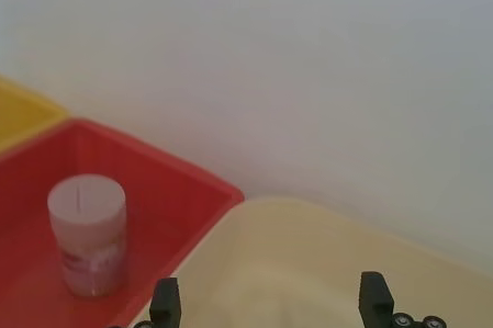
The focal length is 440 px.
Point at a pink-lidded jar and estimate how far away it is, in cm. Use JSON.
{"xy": [87, 202], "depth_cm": 28.7}
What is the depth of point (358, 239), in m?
0.335
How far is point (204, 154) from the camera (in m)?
0.441
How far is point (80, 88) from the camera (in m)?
0.471
